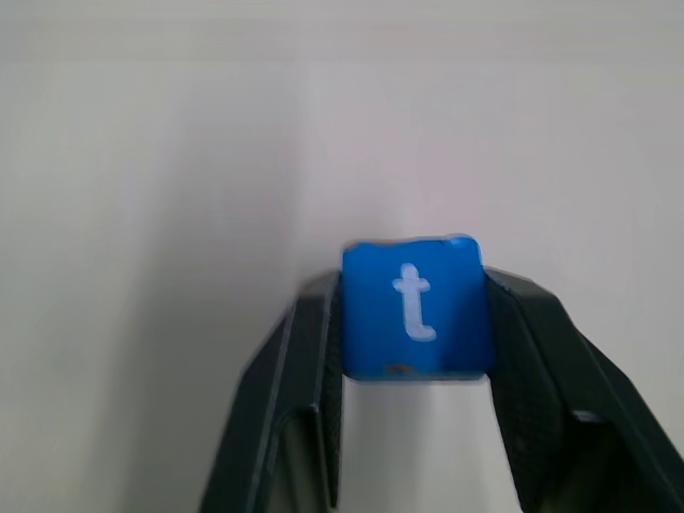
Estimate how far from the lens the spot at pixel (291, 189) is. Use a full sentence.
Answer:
The estimated depth of the spot at pixel (291, 189) from the camera is 15.4 cm.
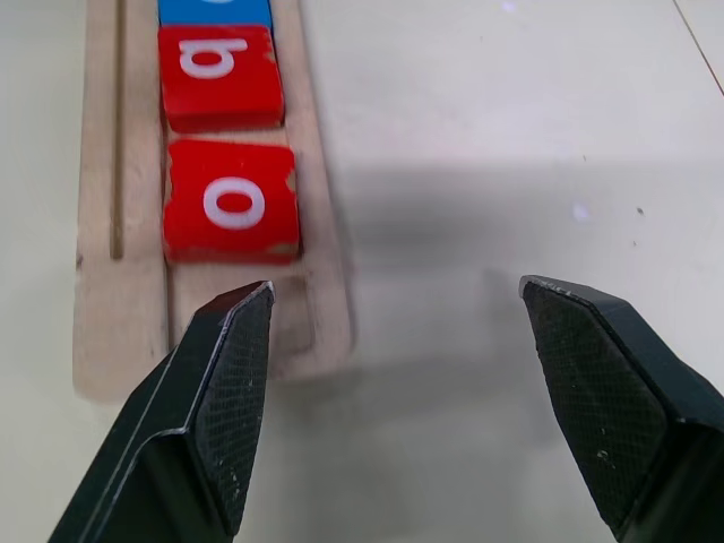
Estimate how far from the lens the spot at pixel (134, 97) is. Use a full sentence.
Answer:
The estimated depth of the spot at pixel (134, 97) from the camera is 12.1 cm.
